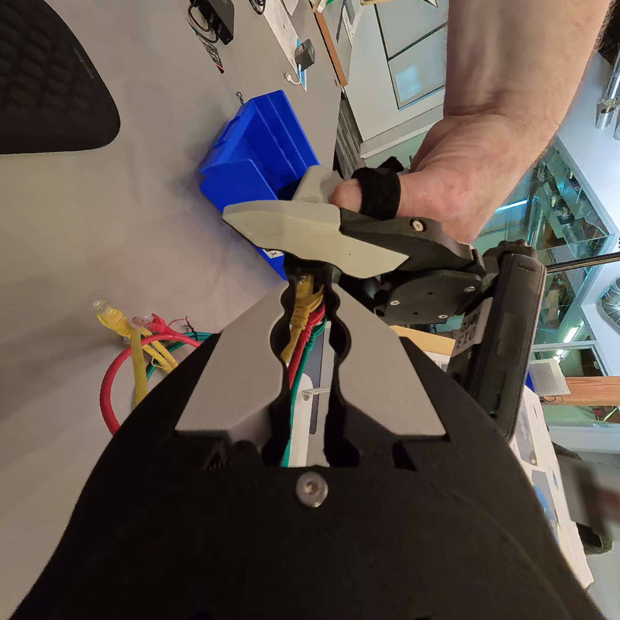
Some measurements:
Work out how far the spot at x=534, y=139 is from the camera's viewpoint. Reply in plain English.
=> It's roughly 0.141 meters from the lens.
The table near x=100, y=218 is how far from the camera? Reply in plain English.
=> Maybe 0.253 meters.
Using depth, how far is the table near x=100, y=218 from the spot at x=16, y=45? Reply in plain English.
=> I'd say 0.132 meters.
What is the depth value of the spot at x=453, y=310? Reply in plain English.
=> The depth is 0.174 meters.
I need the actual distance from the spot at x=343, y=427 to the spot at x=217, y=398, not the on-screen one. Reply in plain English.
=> Close to 0.036 meters.
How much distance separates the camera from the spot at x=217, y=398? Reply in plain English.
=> Estimated at 0.071 meters.
